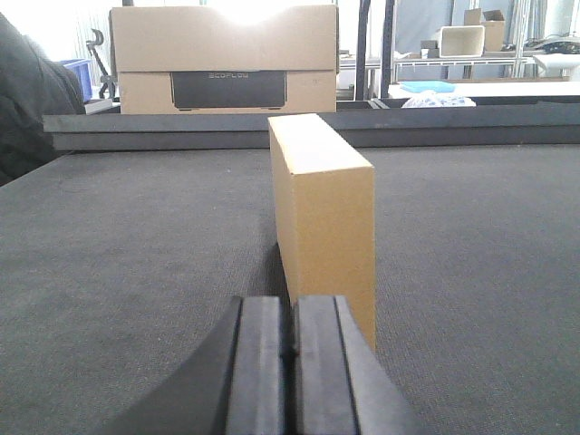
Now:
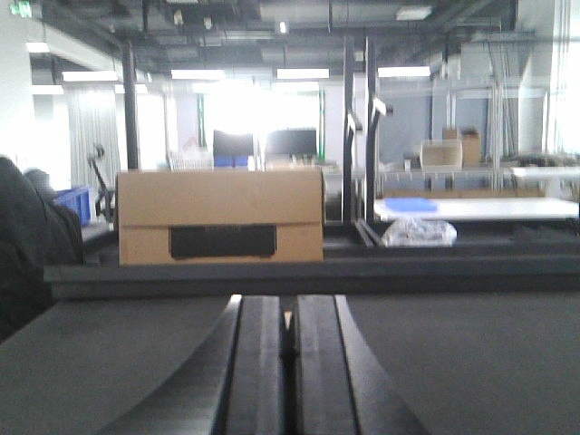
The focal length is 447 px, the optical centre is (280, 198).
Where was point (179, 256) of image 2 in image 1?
[184, 107]
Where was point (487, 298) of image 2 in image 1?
[510, 148]
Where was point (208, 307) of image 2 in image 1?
[215, 158]
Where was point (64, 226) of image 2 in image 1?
[62, 84]
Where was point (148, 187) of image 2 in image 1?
[145, 26]
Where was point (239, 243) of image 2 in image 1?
[247, 92]
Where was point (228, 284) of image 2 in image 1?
[236, 135]
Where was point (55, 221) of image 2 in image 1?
[51, 78]
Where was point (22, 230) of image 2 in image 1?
[16, 83]
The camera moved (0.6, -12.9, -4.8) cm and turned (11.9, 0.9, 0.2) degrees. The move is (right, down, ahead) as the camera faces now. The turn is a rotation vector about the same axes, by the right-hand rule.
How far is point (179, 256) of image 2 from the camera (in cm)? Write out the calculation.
Same point in image 1: (184, 107)
Lens distortion: small
With the camera's turn undone = (184, 107) rotated by (-11.9, -0.9, -0.2) degrees = (178, 201)
Shift in y = 201 - 256 = -55 px
Pixels from centre = 201 - 198 = 3 px
Depth = (focal length * move down - pixels from centre * move ahead) / shift = (447 * (-12.9) - 3 * (-4.8)) / (-55) = (-5766.3 - (-14.4)) / (-55) = -5751.9 / (-55) = 104.6 cm
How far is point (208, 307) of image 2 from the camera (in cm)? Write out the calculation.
Same point in image 1: (215, 158)
Lens distortion: small
With the camera's turn undone = (215, 158) rotated by (-11.9, -0.9, -0.2) degrees = (208, 251)
Shift in y = 251 - 307 = -56 px
Pixels from centre = 251 - 198 = 53 px
Depth = (focal length * move down - pixels from centre * move ahead) / shift = (447 * (-12.9) - 53 * (-4.8)) / (-56) = (-5766.3 - (-254.4)) / (-56) = -5511.9 / (-56) = 98.4 cm
